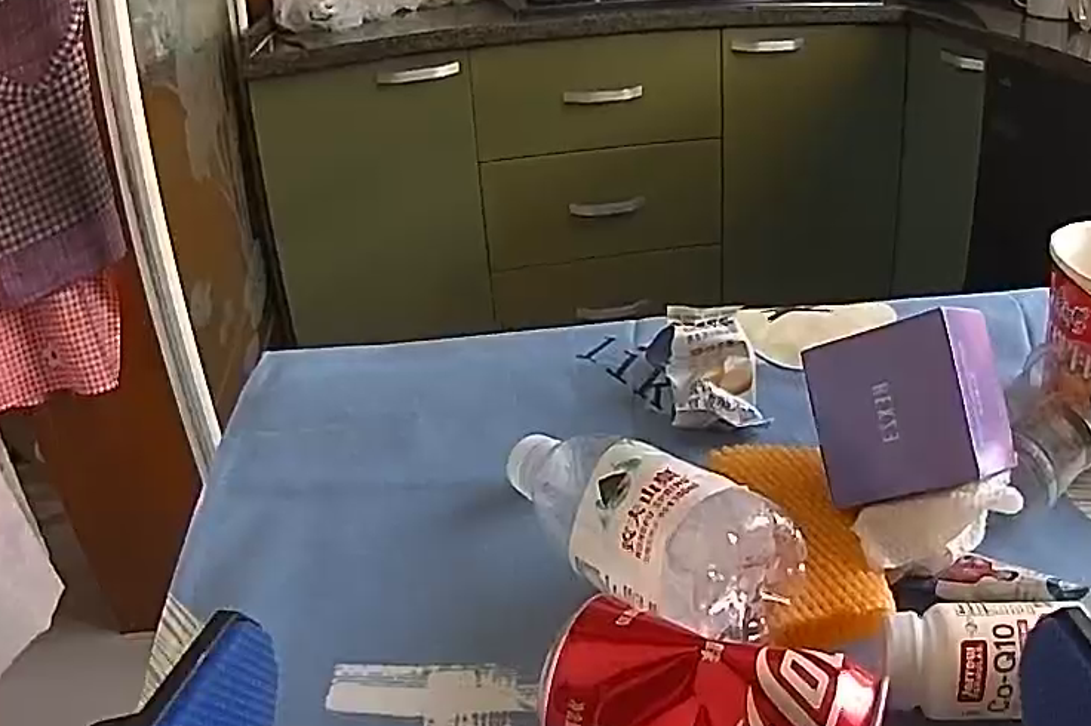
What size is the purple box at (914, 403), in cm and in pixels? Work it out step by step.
True size ≈ 8.9 cm
Edges: (816, 426), (999, 384)
Apparent size = √((999 - 816)² + (426 - 384)²) = 188 px
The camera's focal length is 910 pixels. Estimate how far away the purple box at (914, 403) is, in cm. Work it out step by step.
Distance from the camera = focal length × true size / apparent size = 910 × 8.9 / 188 = 43.1 cm
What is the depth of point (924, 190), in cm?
176.3
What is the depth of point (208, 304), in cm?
119.6
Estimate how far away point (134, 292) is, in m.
1.02
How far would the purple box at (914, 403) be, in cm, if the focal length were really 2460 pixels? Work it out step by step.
Distance from the camera = focal length × true size / apparent size = 2460 × 8.9 / 188 = 116.5 cm
